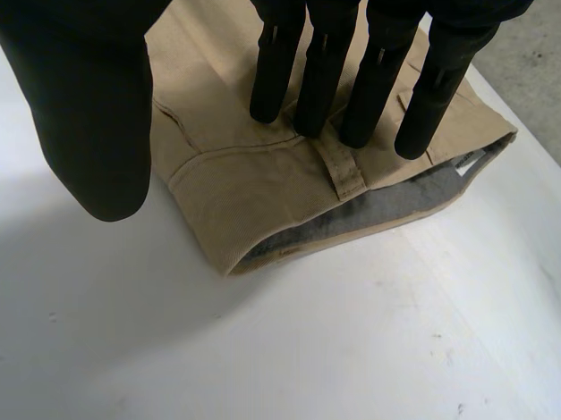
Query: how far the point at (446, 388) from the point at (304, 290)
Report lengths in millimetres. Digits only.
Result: 91
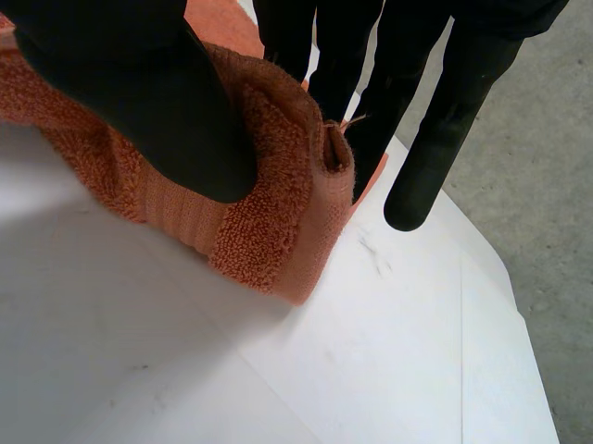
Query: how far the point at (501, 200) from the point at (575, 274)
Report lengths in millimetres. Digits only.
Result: 169
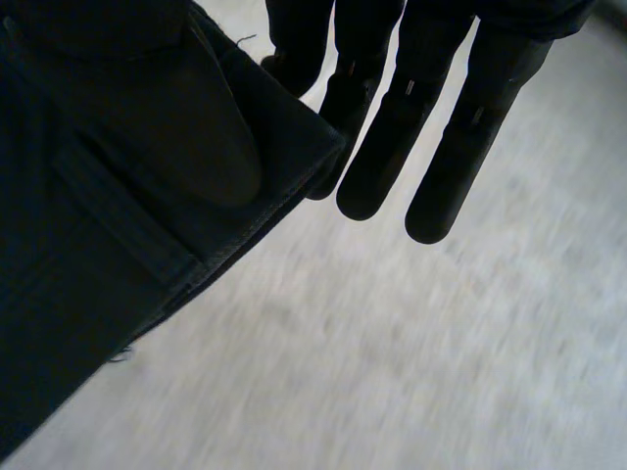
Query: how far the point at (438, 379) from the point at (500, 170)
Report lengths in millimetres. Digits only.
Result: 439
